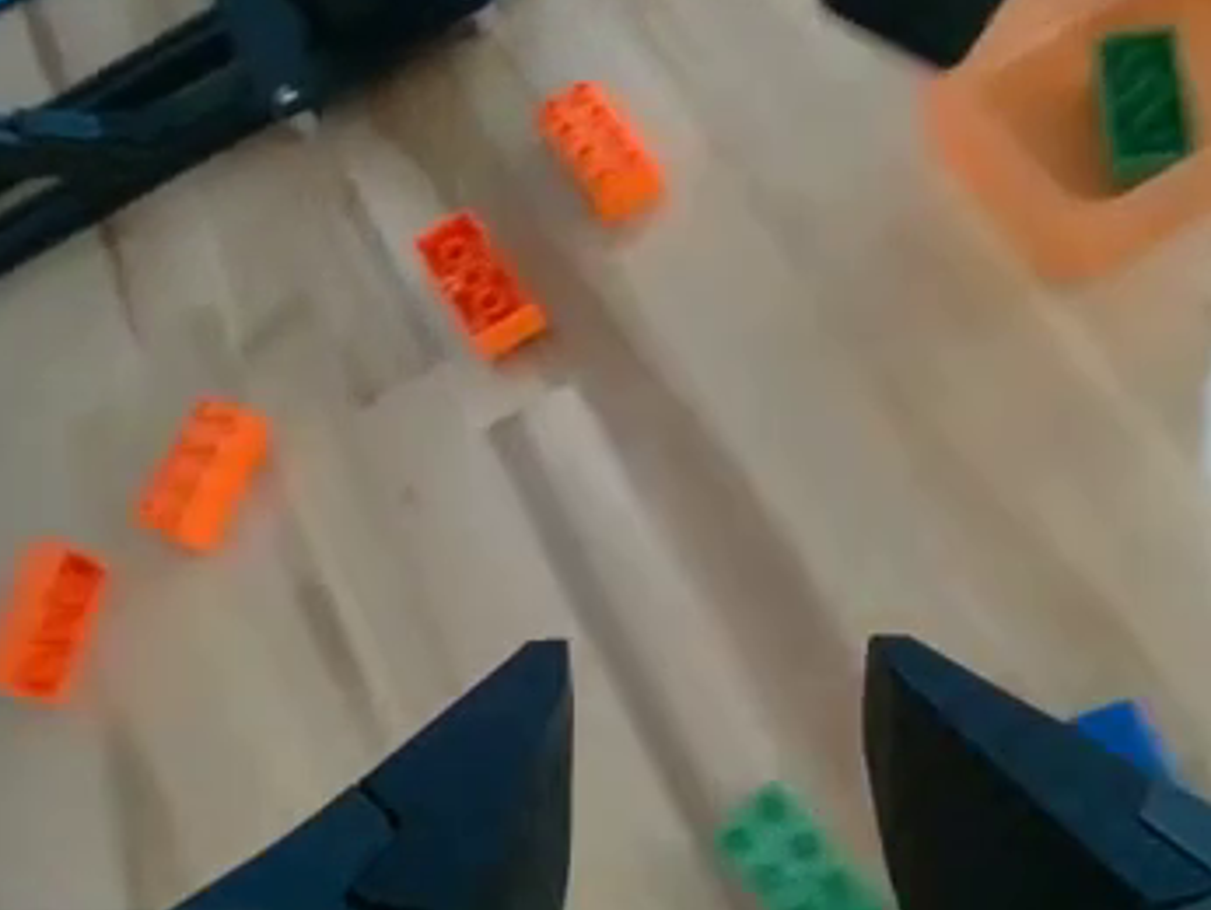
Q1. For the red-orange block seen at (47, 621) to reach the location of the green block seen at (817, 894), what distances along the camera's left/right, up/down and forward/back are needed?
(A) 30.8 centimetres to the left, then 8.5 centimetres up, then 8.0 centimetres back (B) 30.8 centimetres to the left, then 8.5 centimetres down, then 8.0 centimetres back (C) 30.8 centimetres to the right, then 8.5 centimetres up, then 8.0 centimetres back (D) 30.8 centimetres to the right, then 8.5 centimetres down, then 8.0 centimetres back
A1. (D) 30.8 centimetres to the right, then 8.5 centimetres down, then 8.0 centimetres back

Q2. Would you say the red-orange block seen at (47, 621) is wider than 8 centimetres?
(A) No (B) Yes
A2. (A) No

